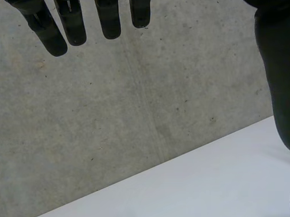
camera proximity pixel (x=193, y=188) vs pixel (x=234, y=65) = Pixel (x=193, y=188).
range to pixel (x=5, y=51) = 599 millimeters.
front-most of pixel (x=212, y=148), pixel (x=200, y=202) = Pixel (x=200, y=202).
